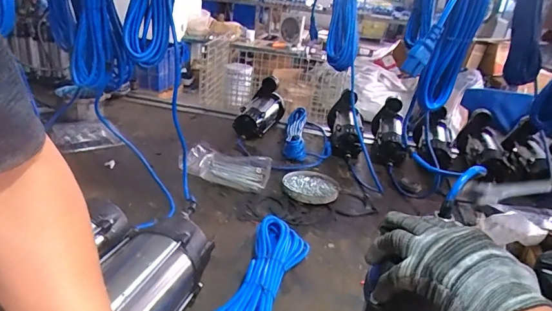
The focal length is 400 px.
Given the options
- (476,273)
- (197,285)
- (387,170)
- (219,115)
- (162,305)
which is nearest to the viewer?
(476,273)

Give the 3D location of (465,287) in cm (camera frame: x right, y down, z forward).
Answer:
(15.4, 10.8, 32.9)

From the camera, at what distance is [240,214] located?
89.3 cm

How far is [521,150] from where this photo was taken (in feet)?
4.05

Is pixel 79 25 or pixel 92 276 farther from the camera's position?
pixel 79 25

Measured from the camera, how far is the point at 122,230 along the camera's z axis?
64.8 cm

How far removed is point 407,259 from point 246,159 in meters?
0.74

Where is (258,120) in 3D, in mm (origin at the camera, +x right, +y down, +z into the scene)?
(-53, -110, 1257)

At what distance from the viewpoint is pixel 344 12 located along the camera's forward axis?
871 mm

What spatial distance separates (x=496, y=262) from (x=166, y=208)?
26.54 inches

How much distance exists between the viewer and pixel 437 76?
70.7 centimetres

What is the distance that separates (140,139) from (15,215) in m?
0.86

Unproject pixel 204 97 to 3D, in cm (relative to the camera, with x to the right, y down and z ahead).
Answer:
(-45.8, -37.2, 256.6)

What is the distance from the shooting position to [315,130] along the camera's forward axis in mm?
1375

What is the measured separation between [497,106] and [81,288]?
66.26 inches

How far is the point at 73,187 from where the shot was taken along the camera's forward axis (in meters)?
0.39

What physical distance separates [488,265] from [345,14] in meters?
0.66

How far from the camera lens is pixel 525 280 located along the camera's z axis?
1.088 ft

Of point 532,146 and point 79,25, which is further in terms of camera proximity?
point 532,146

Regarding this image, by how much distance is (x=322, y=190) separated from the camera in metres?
1.00

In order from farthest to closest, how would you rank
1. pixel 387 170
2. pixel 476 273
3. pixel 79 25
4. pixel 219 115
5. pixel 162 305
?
1. pixel 219 115
2. pixel 387 170
3. pixel 79 25
4. pixel 162 305
5. pixel 476 273

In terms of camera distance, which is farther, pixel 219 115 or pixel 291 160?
pixel 219 115

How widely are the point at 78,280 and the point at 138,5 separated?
1.566ft
